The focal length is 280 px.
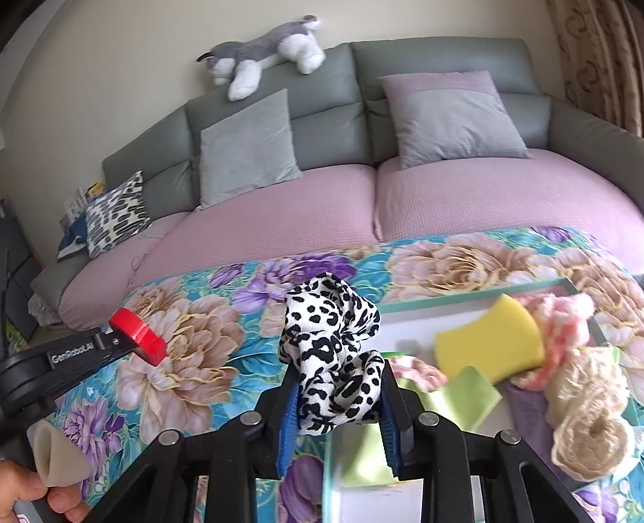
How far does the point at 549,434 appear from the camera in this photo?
126 mm

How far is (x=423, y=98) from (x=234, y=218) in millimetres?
649

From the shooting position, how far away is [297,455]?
0.209 meters

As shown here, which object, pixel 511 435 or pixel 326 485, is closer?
pixel 511 435

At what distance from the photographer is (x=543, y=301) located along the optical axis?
195mm

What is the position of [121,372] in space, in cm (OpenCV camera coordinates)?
(-34.7, 17.4, 35.1)

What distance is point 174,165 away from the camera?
1140 millimetres

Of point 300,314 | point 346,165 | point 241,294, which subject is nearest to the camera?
point 300,314

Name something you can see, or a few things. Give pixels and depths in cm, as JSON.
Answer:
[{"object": "green cloth", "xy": [466, 393], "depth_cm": 18.0}, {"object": "leopard-print scrunchie", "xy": [333, 354], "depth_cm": 10.4}, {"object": "yellow sponge", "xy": [488, 341], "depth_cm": 19.9}]

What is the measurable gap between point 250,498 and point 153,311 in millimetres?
533

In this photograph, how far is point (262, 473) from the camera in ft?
0.190

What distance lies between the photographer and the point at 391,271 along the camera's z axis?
37.8 centimetres

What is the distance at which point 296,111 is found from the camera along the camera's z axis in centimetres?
93.3

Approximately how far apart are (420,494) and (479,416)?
0.263 ft

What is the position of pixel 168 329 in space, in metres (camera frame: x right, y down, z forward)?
(-0.266, 0.109, 0.412)

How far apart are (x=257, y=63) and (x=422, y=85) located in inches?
26.59

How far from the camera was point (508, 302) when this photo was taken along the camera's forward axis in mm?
208

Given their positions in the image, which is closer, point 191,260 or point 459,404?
point 459,404
